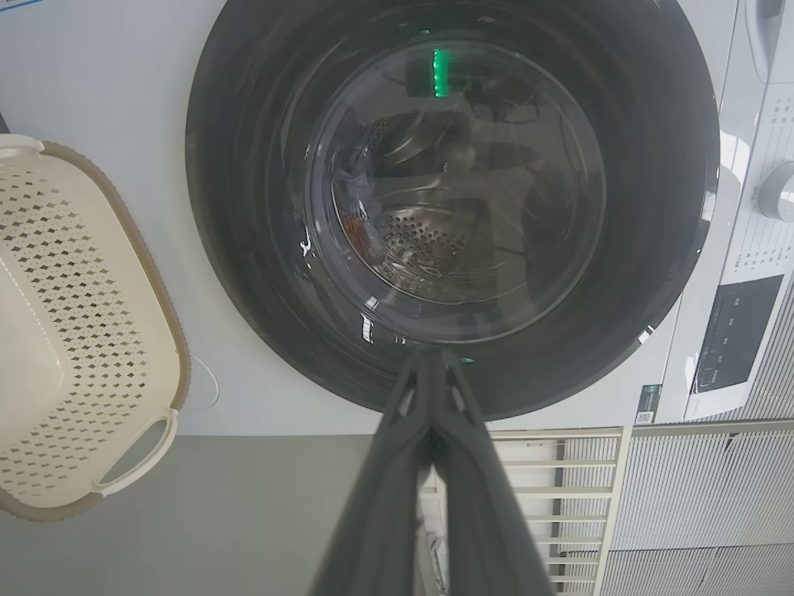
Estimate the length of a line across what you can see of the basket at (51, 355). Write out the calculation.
True size ≈ 29.9 cm
Edges: (51, 144), (51, 520)
Size in the image = 520 − 144 = 376 px
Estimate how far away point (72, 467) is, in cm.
34.9
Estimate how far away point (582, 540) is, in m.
1.257
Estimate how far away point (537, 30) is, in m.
0.304
